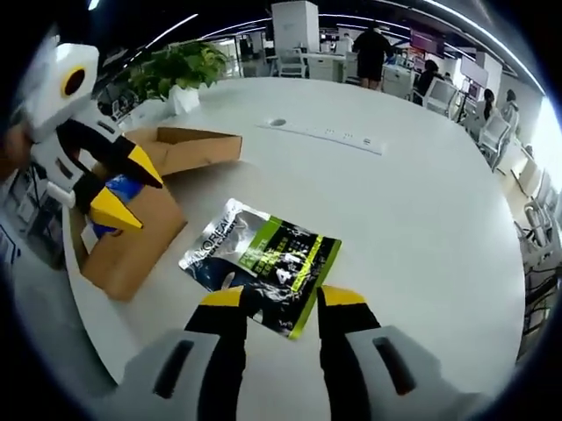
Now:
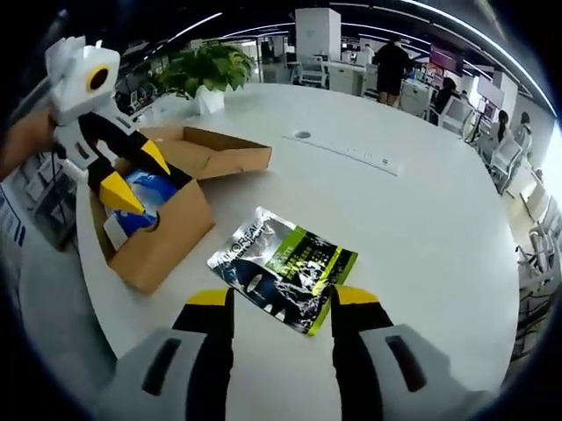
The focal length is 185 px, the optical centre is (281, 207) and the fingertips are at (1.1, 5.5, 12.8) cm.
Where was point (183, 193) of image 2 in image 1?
[147, 192]
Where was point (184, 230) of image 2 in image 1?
[153, 231]
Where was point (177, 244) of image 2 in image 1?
[148, 246]
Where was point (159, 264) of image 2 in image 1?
[133, 269]
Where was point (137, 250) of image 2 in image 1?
[108, 256]
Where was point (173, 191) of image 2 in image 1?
[137, 190]
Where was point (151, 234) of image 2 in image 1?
[119, 238]
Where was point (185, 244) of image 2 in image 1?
[157, 246]
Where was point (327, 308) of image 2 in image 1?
[311, 306]
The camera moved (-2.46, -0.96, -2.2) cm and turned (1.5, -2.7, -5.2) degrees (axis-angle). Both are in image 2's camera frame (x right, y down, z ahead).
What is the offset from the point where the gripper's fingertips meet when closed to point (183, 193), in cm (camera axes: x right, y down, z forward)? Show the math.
In image 1: (147, 192)
Lens distortion: too large to triangulate
Depth by eye ~ 19.6 cm
Right of the camera ~ -11.4 cm
Down from the camera ~ -1.6 cm
Offset = (right, down, depth) - fingertips = (-11.4, -1.6, 19.6) - (1.1, 5.5, 12.8) = (-12.5, -7.1, 6.8) cm
Would the fingertips close on that exact spot? no
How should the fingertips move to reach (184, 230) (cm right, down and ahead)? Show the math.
In image 1: (153, 231)
Lens distortion: too large to triangulate
Depth by eye ~ 21.5 cm
Right of the camera ~ -12.5 cm
Down from the camera ~ 3.0 cm
Offset = (right, down, depth) - fingertips = (-12.5, 3.0, 21.5) - (1.1, 5.5, 12.8) = (-13.6, -2.5, 8.7) cm
Would the fingertips close on that exact spot? no
